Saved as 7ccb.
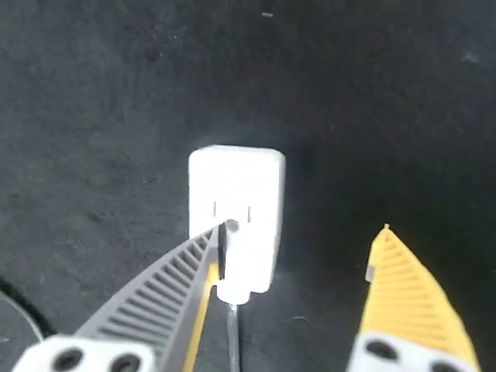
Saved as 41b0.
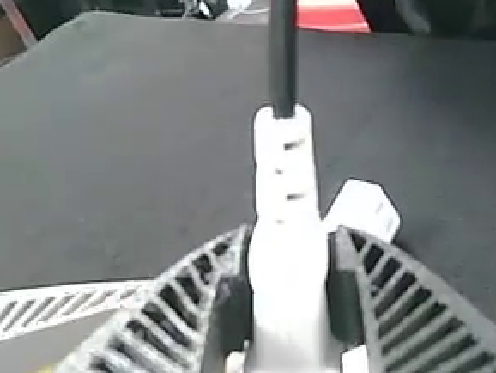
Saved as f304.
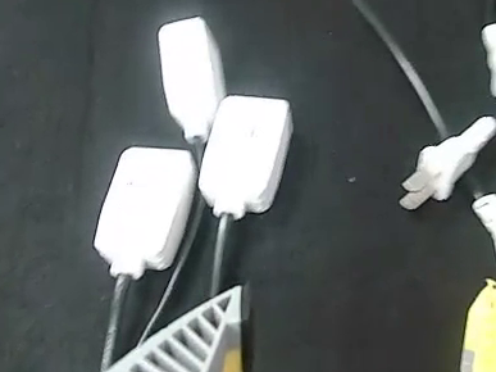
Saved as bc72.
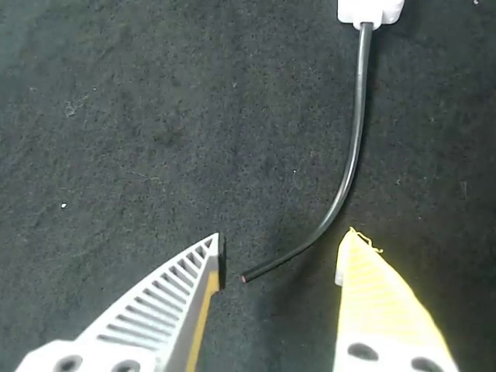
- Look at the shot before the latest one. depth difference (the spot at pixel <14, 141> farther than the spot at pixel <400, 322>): 7.2 centimetres
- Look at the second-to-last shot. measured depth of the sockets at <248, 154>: 23.7 centimetres
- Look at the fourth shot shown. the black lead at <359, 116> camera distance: 15.3 centimetres
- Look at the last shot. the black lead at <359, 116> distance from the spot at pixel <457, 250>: 6.6 centimetres
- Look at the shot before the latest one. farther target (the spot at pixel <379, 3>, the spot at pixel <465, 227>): the spot at pixel <379, 3>
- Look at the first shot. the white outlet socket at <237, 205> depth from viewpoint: 12.0 centimetres
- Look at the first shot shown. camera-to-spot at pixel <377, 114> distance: 11.7 centimetres
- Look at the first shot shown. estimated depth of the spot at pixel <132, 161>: 13.0 centimetres
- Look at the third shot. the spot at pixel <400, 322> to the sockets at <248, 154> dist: 8.8 centimetres
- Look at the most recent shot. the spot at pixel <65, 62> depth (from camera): 19.4 centimetres
